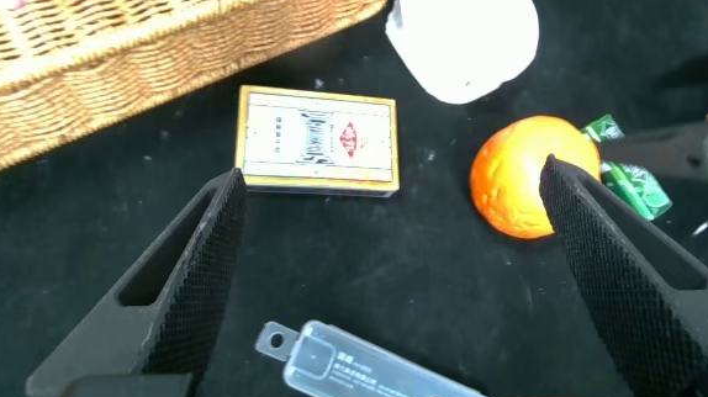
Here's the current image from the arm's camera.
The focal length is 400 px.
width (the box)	6.3 cm
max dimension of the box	9.7 cm
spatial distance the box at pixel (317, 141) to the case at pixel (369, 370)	13.3 cm
